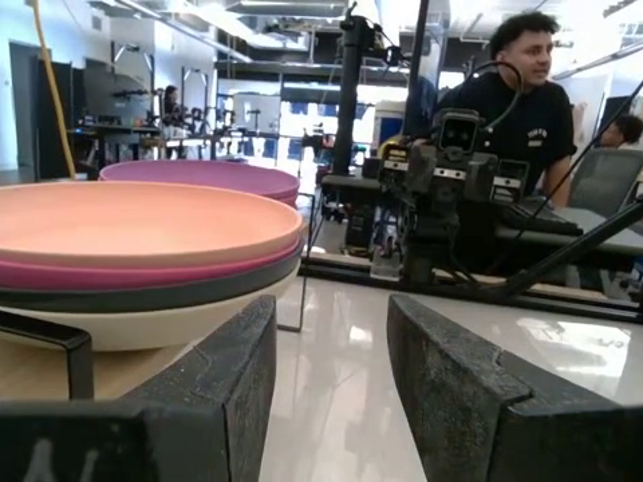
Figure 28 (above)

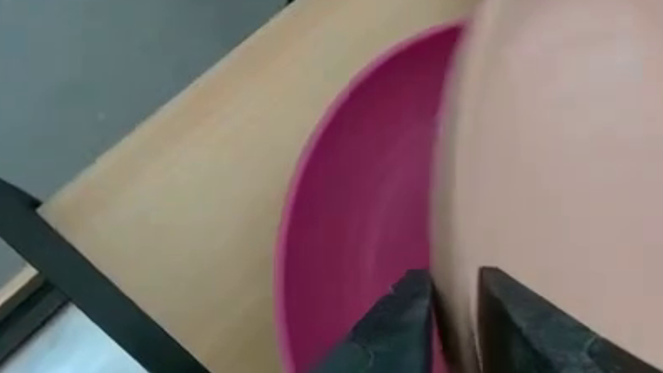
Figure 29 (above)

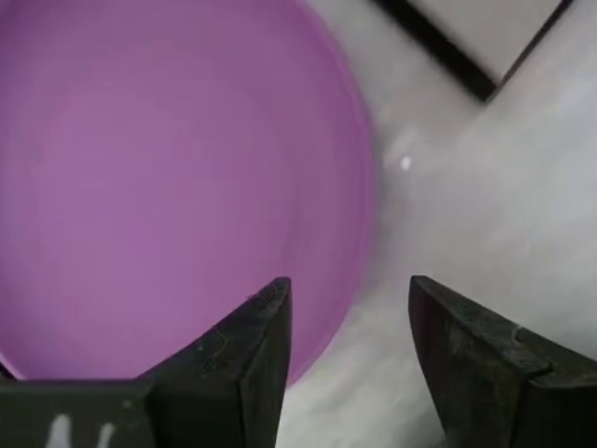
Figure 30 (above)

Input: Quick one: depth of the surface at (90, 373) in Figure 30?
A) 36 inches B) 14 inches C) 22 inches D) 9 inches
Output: D) 9 inches
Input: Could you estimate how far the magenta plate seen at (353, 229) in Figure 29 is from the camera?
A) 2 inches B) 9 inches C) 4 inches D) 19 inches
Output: B) 9 inches
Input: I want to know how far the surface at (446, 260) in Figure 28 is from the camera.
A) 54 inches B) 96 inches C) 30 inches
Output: C) 30 inches
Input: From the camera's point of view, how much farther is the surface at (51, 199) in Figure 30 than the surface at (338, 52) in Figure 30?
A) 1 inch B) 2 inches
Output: B) 2 inches
